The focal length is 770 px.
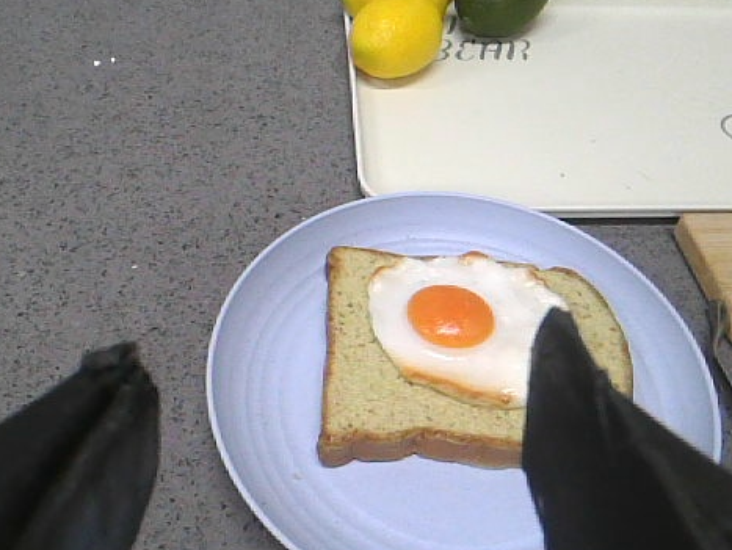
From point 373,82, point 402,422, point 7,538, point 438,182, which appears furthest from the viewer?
point 373,82

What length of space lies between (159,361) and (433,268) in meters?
0.14

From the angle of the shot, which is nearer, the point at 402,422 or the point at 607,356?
the point at 402,422

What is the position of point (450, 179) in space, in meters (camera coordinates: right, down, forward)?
(0.053, -0.060, 0.479)

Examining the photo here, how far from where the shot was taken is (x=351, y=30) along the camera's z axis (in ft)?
1.74

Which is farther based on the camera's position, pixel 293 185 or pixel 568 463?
pixel 293 185

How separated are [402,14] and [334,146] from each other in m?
0.11

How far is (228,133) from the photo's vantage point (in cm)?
50.1

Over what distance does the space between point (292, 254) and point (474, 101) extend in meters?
0.22

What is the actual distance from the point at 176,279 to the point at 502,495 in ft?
0.66

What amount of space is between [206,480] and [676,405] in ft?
0.70

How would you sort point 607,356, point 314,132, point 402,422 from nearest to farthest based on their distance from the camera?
point 402,422 < point 607,356 < point 314,132

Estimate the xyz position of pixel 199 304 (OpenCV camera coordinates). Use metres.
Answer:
(-0.087, 0.015, 0.404)

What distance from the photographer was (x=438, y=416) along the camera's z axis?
33.5 cm

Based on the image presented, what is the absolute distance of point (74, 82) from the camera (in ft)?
1.74

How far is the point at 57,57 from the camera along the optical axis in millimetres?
552

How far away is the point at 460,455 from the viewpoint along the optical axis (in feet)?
1.12

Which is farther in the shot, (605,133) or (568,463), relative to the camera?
(605,133)

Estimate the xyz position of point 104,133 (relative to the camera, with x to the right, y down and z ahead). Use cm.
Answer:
(-17.0, -9.2, 49.4)

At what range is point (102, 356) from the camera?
0.335 ft

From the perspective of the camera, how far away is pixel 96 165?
1.553 ft

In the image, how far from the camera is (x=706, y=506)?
0.08 metres

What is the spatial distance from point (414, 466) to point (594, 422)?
26.0 cm
